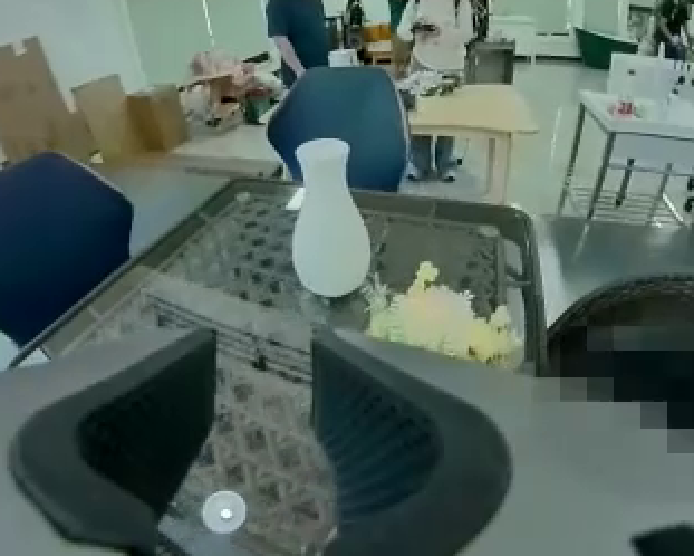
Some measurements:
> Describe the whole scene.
A pair of dark gripper jaws reaches toward a dark-framed table with a patterned surface, where a white vase stands beside some pale yellow flowers. Blue chairs are drawn up around the table. Behind it is a bright room with people, other tables and cardboard boxes.
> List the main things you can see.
Vase, flowers, tables, chairs, cardboard boxes, people, gripper jaws
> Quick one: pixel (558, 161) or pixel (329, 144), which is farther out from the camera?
pixel (558, 161)
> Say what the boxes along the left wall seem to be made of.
They seem to be made of brown cardboard.
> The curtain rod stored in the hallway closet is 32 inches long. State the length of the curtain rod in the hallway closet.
The curtain rod is 32 inches long.
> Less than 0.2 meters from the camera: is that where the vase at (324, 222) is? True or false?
false
